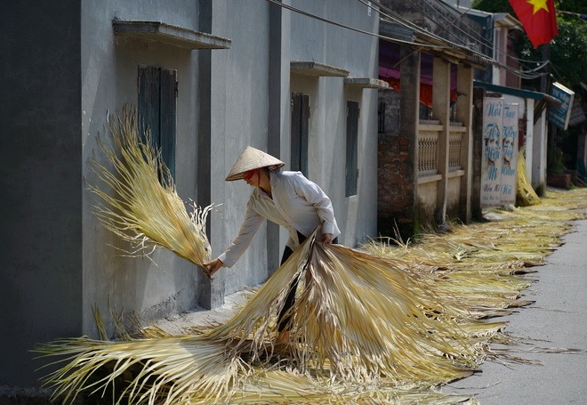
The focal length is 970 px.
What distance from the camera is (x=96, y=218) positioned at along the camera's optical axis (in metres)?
6.65

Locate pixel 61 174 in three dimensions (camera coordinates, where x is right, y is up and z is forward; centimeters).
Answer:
(-153, 18, 644)

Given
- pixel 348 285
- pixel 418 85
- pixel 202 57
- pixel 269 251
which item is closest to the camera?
pixel 348 285

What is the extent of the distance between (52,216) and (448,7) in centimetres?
1223

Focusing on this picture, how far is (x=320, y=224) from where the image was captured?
705 centimetres

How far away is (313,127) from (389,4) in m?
5.01

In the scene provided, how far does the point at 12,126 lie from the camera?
255 inches

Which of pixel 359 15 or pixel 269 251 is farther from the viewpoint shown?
pixel 359 15

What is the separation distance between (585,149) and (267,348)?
93.9ft

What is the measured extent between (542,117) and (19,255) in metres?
20.9

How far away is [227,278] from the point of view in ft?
31.1

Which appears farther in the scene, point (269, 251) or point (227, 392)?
point (269, 251)

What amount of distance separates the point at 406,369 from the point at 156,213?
204 cm

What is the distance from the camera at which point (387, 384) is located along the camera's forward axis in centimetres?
614

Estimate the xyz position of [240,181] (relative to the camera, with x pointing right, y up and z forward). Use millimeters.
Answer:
(-534, 215, 9820)

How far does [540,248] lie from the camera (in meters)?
13.5

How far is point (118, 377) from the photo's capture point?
19.8 feet

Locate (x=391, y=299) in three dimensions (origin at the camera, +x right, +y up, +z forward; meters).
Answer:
(0.70, -0.69, 6.91)

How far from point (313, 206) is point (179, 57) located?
2.04 metres

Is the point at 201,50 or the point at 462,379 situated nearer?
the point at 462,379

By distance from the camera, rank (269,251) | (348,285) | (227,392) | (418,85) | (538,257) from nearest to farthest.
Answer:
1. (227,392)
2. (348,285)
3. (269,251)
4. (538,257)
5. (418,85)

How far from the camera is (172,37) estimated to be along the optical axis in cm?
728

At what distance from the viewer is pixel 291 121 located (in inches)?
436
